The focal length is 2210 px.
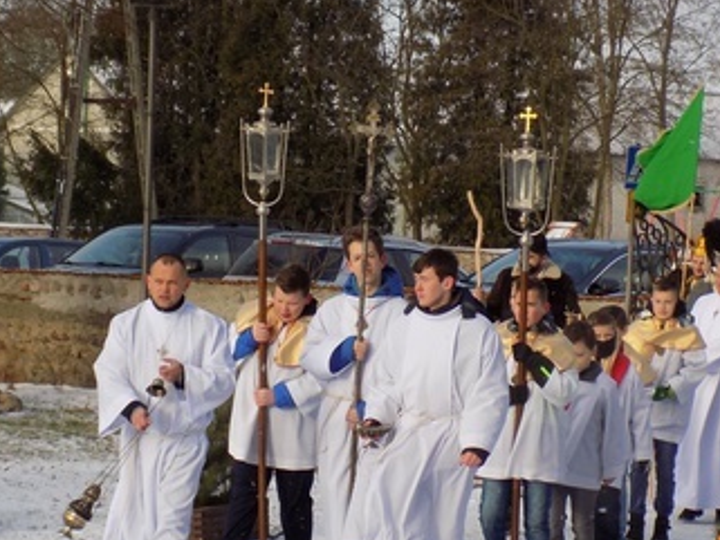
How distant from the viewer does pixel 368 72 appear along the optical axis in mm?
43530

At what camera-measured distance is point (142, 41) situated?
4216 centimetres

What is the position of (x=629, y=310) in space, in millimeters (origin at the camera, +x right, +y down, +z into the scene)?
(2104, 316, 17278)

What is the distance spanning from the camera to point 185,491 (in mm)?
9761

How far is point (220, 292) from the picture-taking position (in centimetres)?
2130

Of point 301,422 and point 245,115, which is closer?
point 301,422

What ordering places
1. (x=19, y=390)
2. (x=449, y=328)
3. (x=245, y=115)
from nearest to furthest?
(x=449, y=328) < (x=19, y=390) < (x=245, y=115)

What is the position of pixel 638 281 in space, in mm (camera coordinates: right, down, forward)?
(2677, 108, 21275)

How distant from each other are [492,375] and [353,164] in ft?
111

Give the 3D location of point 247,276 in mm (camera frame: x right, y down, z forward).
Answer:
(-1172, 70, 23115)

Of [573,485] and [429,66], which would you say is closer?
[573,485]

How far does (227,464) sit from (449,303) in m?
3.35

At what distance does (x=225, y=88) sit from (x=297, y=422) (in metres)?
32.6

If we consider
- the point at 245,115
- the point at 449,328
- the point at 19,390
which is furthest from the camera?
the point at 245,115

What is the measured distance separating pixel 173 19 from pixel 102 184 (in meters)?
3.60

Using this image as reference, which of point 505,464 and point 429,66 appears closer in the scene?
point 505,464

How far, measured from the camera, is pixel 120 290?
21447mm

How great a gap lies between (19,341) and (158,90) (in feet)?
68.9

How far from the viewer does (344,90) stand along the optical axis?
43098 mm

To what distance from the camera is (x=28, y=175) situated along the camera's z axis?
45.9 m

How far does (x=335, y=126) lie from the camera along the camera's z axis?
4292 centimetres

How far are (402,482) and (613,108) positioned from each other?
36.8 meters

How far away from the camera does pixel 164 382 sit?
31.8 feet
